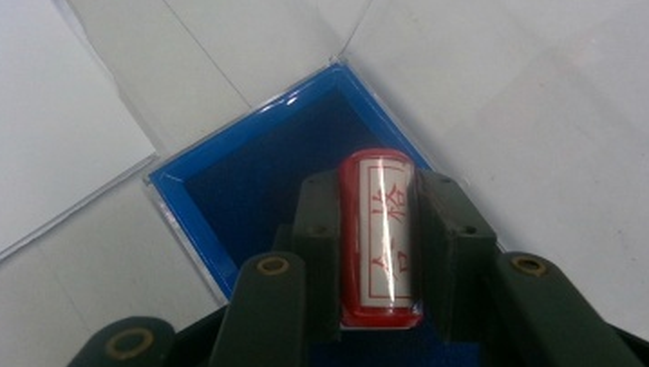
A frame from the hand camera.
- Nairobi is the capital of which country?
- Kenya
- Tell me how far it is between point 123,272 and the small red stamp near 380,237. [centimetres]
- 9.9 cm.
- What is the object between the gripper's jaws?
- A small red cylinder with a white label
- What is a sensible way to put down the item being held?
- Lower it gently before letting go
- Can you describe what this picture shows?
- A dark gripper holds a small red cylinder with a white label over a square blue tray on a pale surface.
